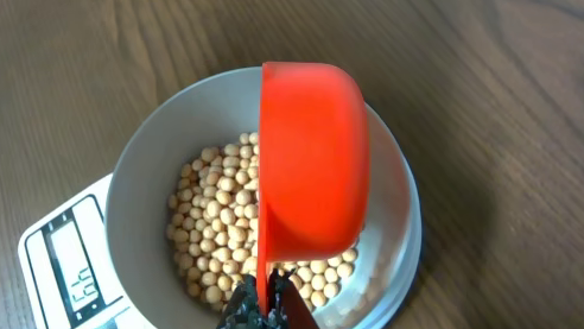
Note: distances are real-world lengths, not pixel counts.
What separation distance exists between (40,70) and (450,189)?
0.316 metres

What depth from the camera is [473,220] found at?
222 millimetres

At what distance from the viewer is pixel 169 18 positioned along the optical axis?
0.306 m

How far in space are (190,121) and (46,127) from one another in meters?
0.163

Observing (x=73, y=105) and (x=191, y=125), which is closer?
(x=191, y=125)

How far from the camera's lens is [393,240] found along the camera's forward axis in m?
0.151

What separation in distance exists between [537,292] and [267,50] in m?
0.220

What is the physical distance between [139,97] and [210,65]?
0.189ft

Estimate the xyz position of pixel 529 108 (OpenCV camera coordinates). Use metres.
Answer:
(0.143, -0.034, 0.248)

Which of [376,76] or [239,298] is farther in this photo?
[376,76]

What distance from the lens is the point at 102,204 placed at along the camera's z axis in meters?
0.219

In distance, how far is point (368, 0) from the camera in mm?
295

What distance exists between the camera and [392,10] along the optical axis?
0.949ft

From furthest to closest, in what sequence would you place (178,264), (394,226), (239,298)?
(178,264) > (394,226) > (239,298)

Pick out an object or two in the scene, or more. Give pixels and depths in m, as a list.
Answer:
- bowl (140, 190): 0.169 m
- red scoop (311, 159): 0.093 m

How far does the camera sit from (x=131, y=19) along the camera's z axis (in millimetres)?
309

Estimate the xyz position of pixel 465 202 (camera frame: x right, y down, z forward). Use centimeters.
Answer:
(9.7, 2.2, 22.7)

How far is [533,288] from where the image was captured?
206mm
